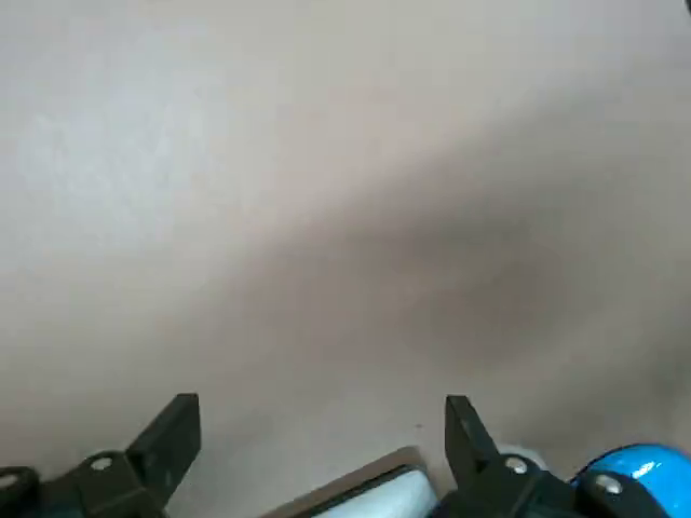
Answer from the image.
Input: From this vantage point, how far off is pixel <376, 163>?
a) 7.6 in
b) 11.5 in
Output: b)
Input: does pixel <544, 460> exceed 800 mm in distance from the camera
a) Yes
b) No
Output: b)
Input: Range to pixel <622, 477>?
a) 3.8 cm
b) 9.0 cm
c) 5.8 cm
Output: b)
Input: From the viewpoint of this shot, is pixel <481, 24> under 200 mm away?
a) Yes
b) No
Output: b)
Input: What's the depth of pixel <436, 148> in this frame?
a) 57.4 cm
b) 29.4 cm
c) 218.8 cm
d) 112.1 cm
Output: b)
